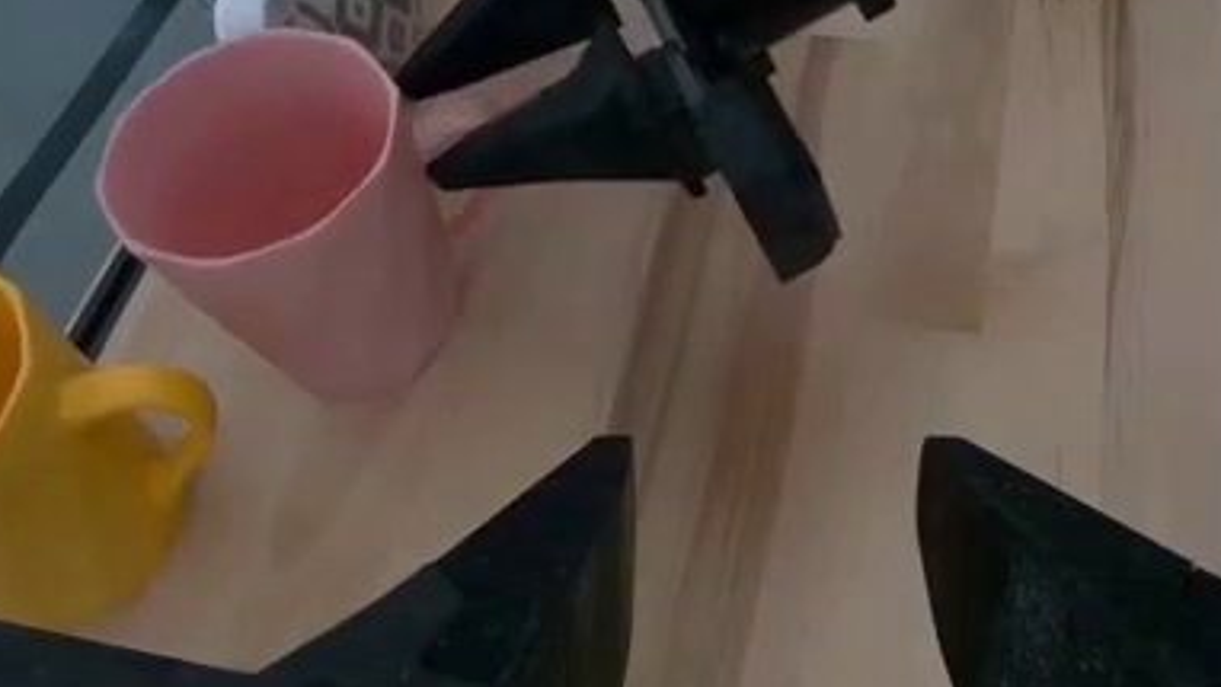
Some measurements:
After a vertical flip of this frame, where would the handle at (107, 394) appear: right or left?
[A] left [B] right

A

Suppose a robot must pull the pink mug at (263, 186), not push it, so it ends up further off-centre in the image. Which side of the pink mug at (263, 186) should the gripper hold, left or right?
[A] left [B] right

A

